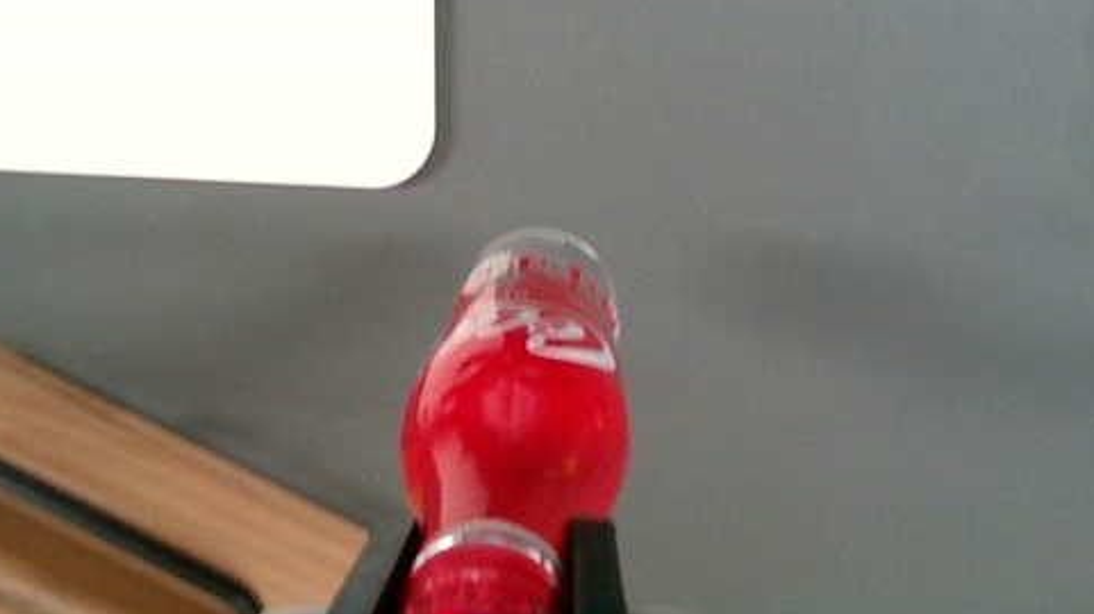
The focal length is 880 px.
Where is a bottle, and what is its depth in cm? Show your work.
Position in the image: (517, 440)
Opposite edges: (407, 489), (614, 499)
Span in pixels = √((614 − 407)² + (499 − 489)²) = 207 px
Real span ≈ 4.2 cm
Distance from the camera = focal length × real span / span in pixels = 880 × 4.2 / 207 = 17.9 cm
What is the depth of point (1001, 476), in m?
0.515
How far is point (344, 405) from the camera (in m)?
0.527
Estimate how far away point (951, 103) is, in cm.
45.2
